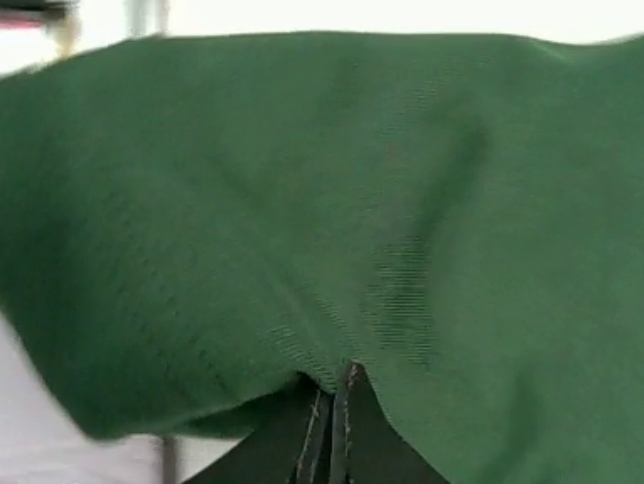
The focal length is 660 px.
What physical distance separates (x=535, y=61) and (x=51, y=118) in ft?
0.379

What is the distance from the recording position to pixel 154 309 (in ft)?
0.443

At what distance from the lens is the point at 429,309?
0.163 metres

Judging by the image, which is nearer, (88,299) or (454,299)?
(88,299)

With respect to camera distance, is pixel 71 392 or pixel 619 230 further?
pixel 619 230

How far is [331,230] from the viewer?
0.158 metres

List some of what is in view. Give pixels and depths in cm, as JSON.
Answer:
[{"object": "green cloth", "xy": [398, 196], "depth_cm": 16.2}]

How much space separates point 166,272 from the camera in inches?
5.40

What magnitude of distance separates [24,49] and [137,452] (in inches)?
3.69

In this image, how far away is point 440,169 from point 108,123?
77 mm

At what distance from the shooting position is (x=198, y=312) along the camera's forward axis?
0.445 feet

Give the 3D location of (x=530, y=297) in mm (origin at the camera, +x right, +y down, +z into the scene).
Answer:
(54, 14, 168)

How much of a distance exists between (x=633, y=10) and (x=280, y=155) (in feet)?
0.357

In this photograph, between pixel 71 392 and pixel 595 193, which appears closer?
pixel 71 392

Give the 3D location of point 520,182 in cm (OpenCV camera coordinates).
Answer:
(5.1, -1.5, 16.7)

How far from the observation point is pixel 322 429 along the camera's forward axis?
102 mm

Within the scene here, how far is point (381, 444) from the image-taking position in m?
0.093

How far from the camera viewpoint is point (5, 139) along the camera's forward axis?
14.2 cm
